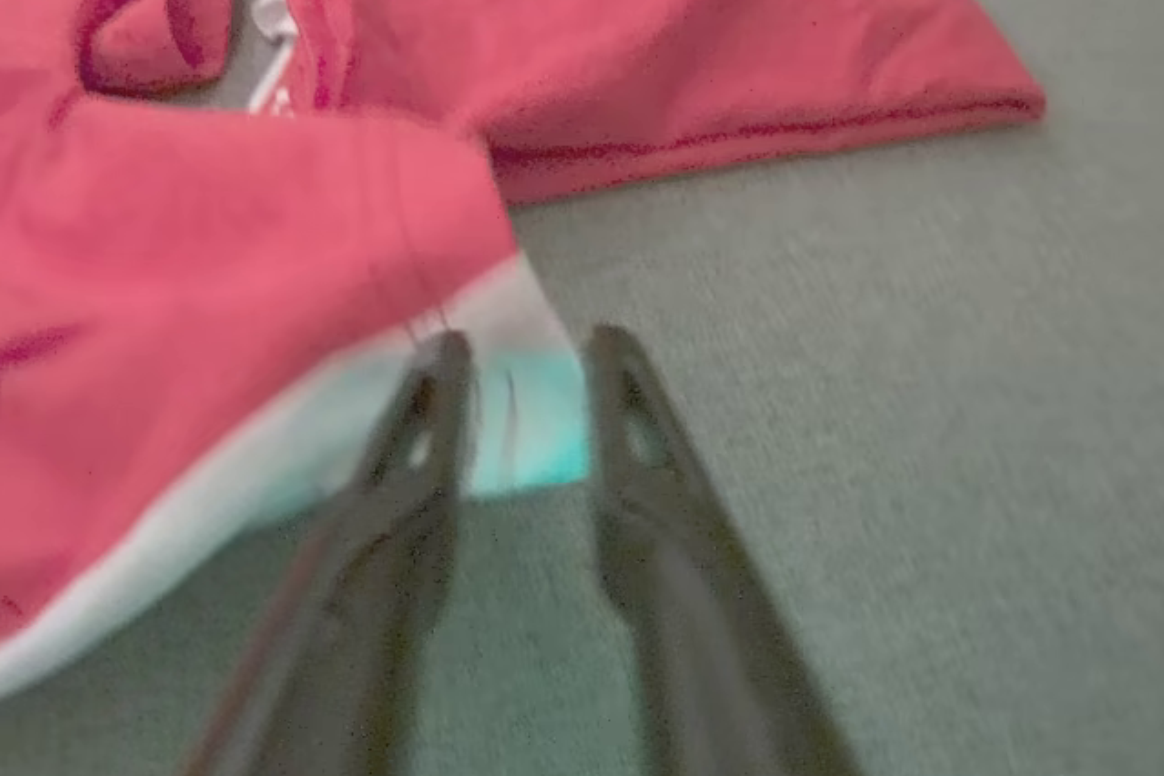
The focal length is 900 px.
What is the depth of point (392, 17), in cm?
22.9
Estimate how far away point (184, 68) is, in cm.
27.2
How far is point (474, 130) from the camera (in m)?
0.213
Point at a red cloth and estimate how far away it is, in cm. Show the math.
Pixel: (653, 26)
Endpoints: (299, 27), (995, 27)
Size in the image = 995 - 299 = 696 px
True size ≈ 19.5 cm
Distance from the camera = focal length · true size / size in the image = 900 · 19.5 / 696 = 25.2 cm
